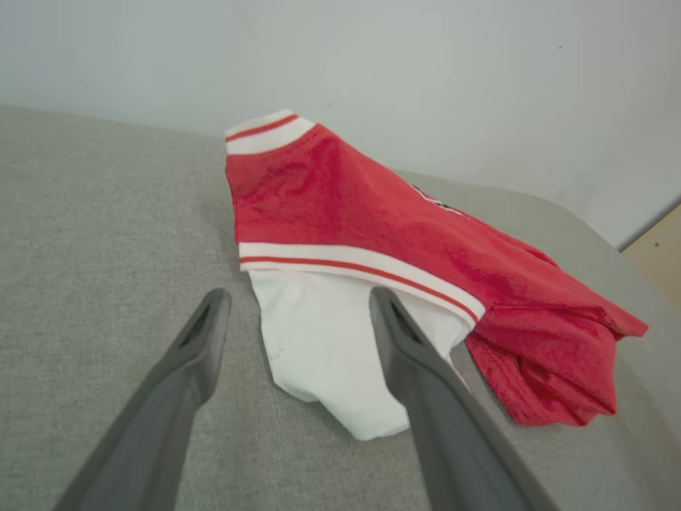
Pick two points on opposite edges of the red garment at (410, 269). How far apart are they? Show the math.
Real size ≈ 26.0 cm
Edges: (226, 164), (613, 384)
Size in pixels = √((613 - 226)² + (384 - 164)²) = 445 px
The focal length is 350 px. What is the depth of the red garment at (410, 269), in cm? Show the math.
Distance = focal length · real size / size in pixels = 350 · 26.0 / 445 = 20.4 cm
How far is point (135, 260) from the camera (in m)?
0.201
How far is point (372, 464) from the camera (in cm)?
16.3
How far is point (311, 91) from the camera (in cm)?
54.7
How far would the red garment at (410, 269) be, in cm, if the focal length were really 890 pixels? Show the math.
Distance = focal length · real size / size in pixels = 890 · 26.0 / 445 = 52.0 cm
